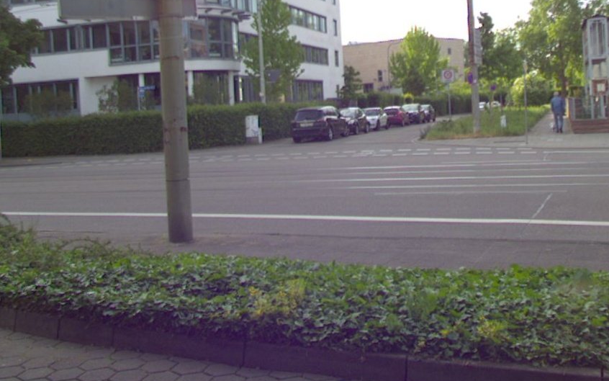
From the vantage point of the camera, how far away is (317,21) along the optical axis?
67.0 meters

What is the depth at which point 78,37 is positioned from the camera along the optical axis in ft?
139

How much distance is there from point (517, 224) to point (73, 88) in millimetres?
43649

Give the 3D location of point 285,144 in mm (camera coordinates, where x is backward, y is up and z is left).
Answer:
(-35566, 2252, 958)

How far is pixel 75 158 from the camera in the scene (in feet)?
110

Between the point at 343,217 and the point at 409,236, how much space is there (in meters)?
2.05

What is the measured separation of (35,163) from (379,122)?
67.0 feet

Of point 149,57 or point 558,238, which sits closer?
point 558,238

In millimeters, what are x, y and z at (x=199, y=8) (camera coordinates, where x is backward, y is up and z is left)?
(-9712, 2431, 1450)

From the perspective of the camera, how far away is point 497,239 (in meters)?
9.23

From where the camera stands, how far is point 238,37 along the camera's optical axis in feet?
144

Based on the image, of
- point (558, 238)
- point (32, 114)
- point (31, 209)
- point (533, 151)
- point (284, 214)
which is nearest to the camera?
point (558, 238)

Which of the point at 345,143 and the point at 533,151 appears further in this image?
the point at 345,143

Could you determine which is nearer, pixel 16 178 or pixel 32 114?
pixel 16 178

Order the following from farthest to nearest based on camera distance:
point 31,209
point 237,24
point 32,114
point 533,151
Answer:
point 237,24 → point 32,114 → point 533,151 → point 31,209

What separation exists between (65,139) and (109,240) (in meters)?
24.8

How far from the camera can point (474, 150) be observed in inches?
982

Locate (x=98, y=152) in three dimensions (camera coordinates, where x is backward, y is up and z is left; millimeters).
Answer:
(-33020, 1724, 9365)

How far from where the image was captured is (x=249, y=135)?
112 ft

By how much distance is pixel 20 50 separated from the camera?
32.8m

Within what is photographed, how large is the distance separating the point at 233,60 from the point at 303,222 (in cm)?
3288

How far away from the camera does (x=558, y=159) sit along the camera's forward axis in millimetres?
19574

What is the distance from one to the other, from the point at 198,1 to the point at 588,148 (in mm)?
17966
